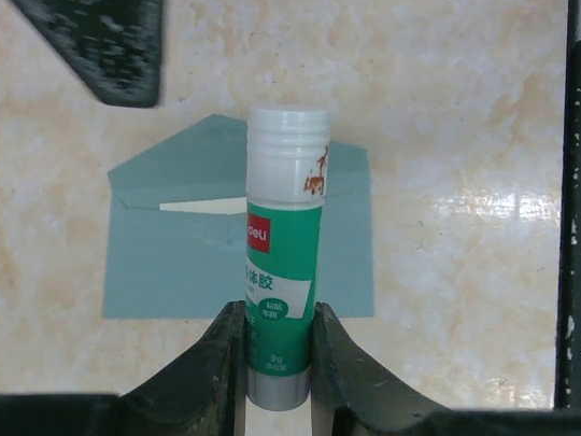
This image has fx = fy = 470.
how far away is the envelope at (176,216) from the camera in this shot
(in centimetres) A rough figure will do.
About 39 cm
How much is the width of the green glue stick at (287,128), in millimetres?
About 17 mm
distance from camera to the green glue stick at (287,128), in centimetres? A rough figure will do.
About 10 cm
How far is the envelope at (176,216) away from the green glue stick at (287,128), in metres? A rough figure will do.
About 0.30 m
